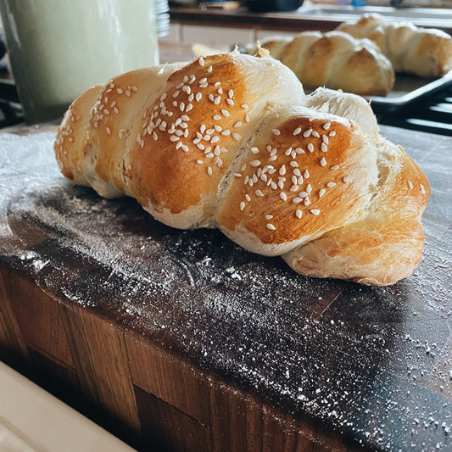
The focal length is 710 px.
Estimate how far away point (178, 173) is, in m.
0.456
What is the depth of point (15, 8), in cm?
62.5
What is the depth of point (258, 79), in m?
0.462
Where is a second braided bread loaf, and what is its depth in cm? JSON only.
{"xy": [334, 62], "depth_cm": 75.4}
